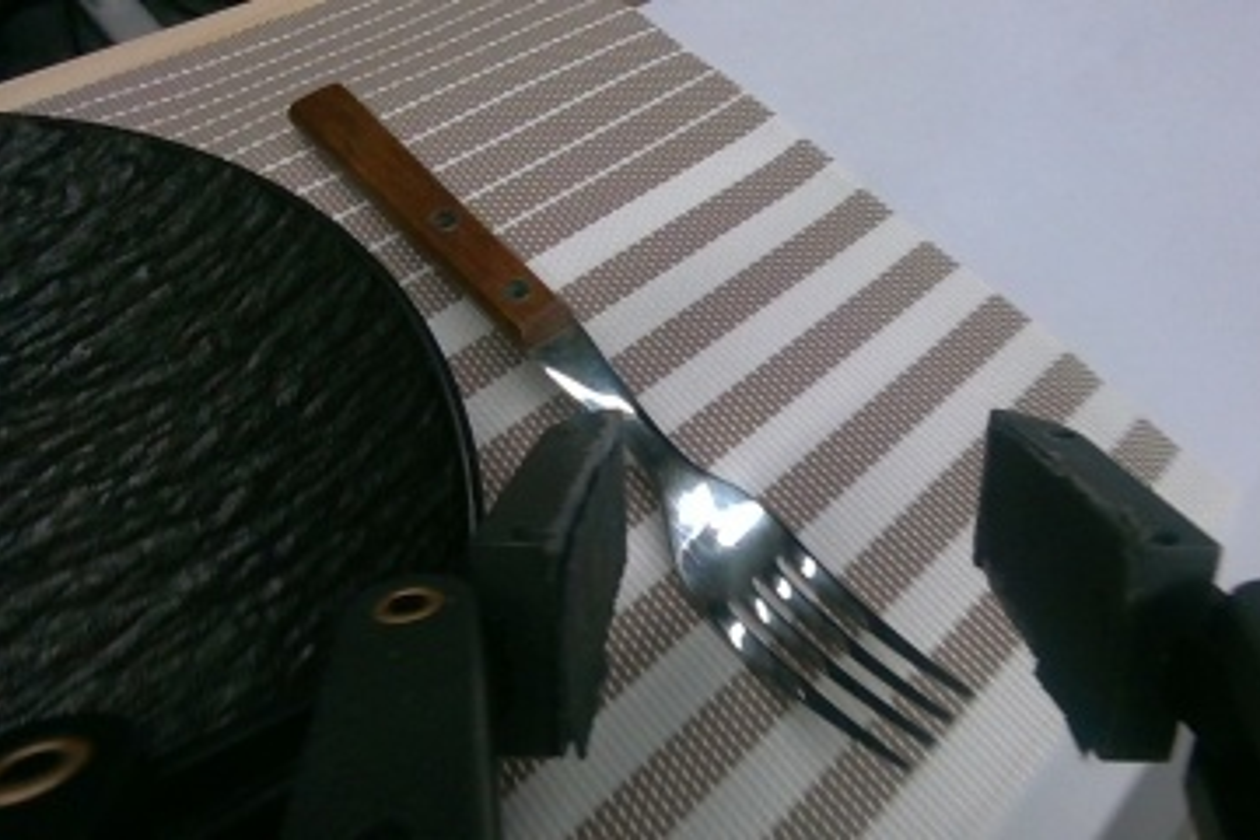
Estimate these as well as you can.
which is nearer, the fork at [792, 621] or the brown wooden handle at [334, 117]
Reply in plain English.
In this photo, of the fork at [792, 621] and the brown wooden handle at [334, 117], the one closer to the camera is the fork.

which one closer to camera, the striped placemat at [824, 355] or the dark round plate at [236, 463]? Reply in plain English.
Between the striped placemat at [824, 355] and the dark round plate at [236, 463], the lens is nearest to the dark round plate.

To pick up the brown wooden handle at [334, 117], how wide is it across? Answer in centimeters. Reply in plain English.
To grasp the brown wooden handle at [334, 117], the gripper must open about 1.3 cm.

